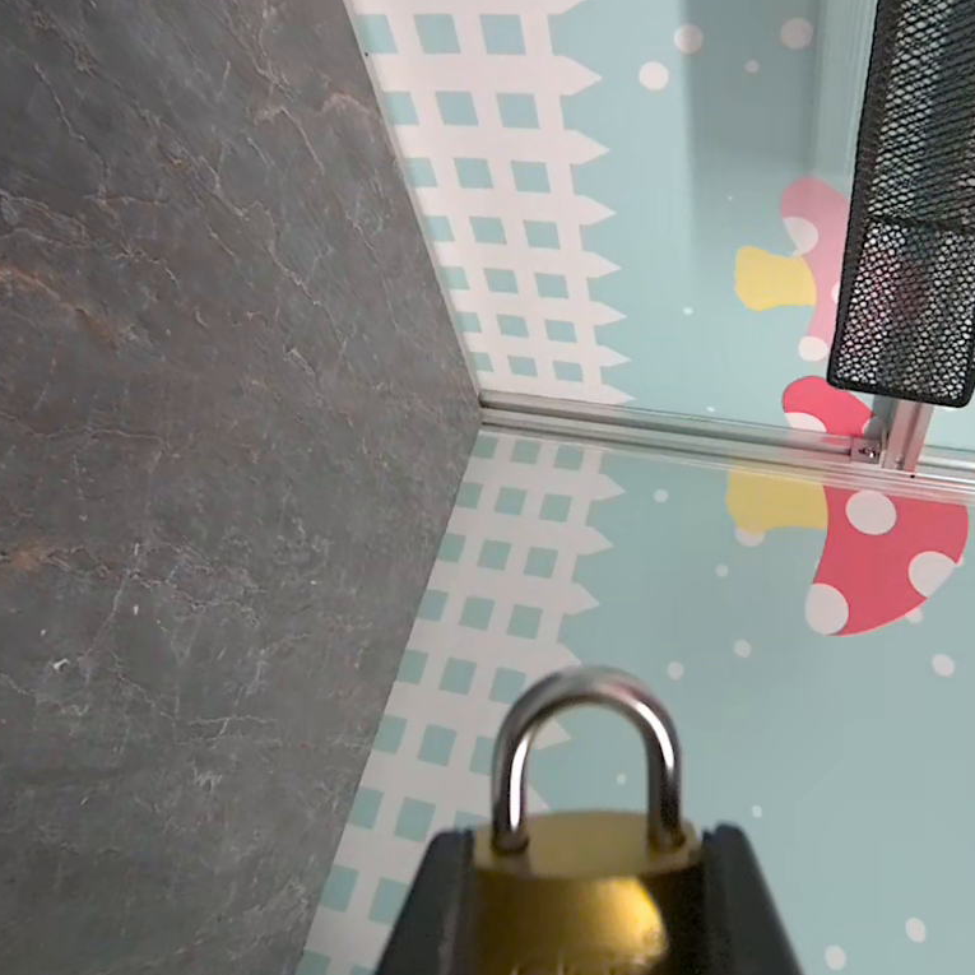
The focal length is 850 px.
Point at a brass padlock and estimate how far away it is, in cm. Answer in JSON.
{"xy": [588, 882], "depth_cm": 8.1}
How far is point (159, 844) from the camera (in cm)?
47.2
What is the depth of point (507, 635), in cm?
82.2
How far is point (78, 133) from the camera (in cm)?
36.9
